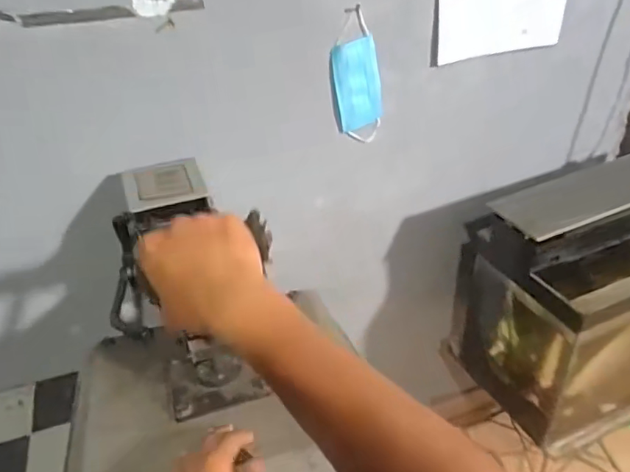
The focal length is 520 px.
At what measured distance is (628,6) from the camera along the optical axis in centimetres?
120.5

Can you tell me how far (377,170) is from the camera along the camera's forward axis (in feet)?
3.779

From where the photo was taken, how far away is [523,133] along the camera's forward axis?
1348mm

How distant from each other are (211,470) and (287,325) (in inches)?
8.96

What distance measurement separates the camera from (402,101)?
1096 mm

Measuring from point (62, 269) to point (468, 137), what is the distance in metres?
0.979

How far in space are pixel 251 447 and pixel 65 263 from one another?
0.716 metres

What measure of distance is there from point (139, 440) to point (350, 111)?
2.425ft

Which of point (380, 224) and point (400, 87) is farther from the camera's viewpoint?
point (380, 224)

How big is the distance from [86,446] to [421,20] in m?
0.927

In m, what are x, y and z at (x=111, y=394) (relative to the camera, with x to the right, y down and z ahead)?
(-0.263, 0.205, 0.659)

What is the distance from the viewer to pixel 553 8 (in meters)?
1.108

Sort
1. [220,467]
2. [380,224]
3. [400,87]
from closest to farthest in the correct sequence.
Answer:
1. [220,467]
2. [400,87]
3. [380,224]

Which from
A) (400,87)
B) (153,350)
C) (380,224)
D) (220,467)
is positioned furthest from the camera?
(380,224)

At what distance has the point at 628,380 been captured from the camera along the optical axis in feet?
4.000

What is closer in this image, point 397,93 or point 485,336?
point 397,93

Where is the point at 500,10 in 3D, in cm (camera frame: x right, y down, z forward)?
(39.0, -47.5, 109.8)

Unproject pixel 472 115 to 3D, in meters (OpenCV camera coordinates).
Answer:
(0.381, -0.290, 1.252)

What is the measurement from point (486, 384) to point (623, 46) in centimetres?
89.3

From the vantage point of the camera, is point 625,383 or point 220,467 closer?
point 220,467

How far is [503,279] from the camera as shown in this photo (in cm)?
113.6

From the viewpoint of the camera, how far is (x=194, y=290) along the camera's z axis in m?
0.349

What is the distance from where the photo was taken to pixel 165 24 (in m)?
0.870
